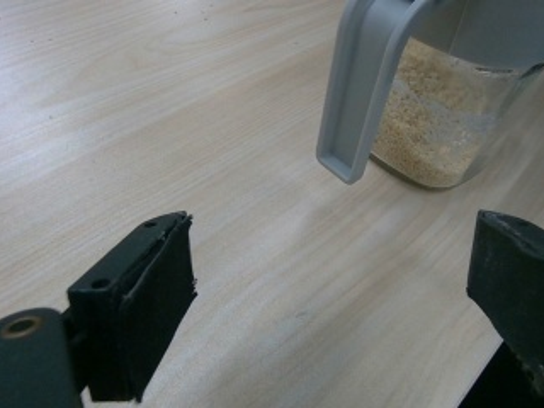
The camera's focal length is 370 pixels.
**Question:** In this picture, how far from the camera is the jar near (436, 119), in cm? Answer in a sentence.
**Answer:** The jar near (436, 119) sits 14.7 cm from the camera.

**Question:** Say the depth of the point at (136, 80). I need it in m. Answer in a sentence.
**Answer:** Looking through the camera, the point at (136, 80) is about 0.232 m away.

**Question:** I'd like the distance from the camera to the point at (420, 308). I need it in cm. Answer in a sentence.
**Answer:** The point at (420, 308) lies at roughly 14.1 cm from the camera.

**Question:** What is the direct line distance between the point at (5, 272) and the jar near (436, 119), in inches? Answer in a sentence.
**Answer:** The distance from the point at (5, 272) to the jar near (436, 119) is 7.2 in.

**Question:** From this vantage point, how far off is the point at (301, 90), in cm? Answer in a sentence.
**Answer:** The camera sees the point at (301, 90) at a depth of 22.6 cm.

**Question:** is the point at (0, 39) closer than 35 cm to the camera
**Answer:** yes

